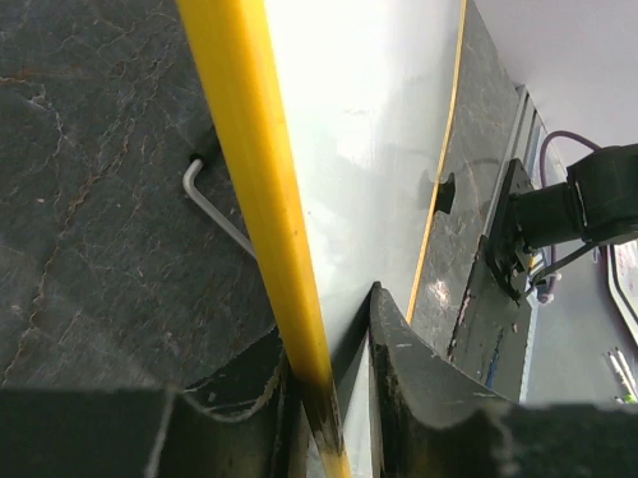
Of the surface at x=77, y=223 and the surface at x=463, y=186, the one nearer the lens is the surface at x=77, y=223.
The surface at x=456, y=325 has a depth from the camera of 0.399 m.
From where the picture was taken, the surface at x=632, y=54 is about 0.662 m away.
